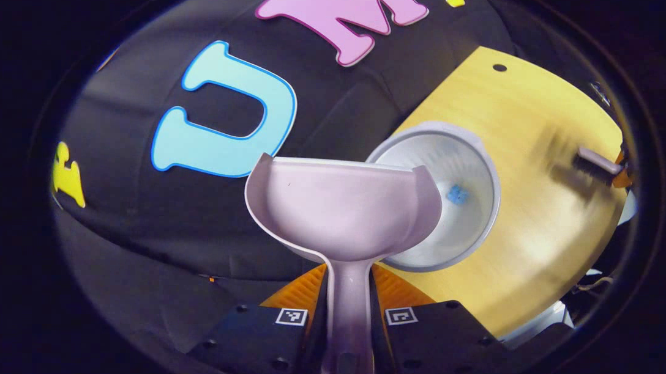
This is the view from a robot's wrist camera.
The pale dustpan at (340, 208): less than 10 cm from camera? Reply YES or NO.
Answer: NO
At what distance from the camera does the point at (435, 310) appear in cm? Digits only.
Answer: 6.4
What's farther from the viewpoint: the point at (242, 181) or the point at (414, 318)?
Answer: point at (242, 181)
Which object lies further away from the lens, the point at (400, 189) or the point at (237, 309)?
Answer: point at (400, 189)
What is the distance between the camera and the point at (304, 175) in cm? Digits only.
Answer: 19.1
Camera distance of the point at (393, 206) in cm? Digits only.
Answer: 18.1
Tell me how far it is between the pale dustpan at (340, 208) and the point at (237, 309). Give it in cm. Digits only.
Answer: 13.1
